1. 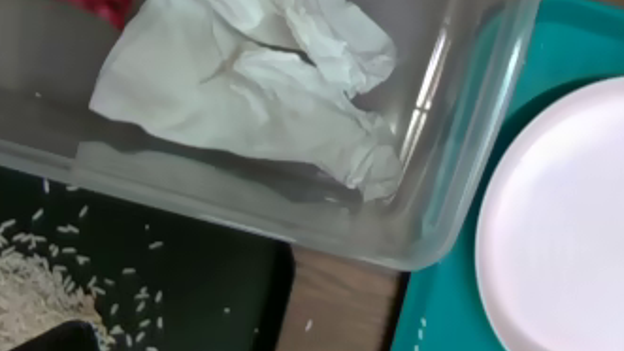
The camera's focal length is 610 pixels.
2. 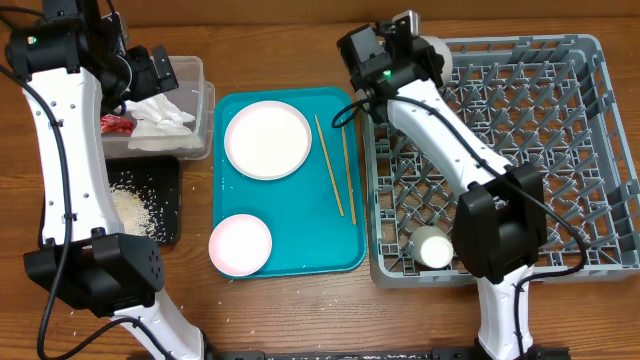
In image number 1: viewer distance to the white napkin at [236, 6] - 11.2 in
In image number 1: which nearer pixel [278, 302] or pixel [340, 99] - Pixel [340, 99]
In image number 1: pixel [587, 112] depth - 12.8 in
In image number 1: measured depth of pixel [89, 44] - 12.8 in
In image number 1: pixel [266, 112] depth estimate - 11.8 in
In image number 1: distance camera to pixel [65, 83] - 12.9 in
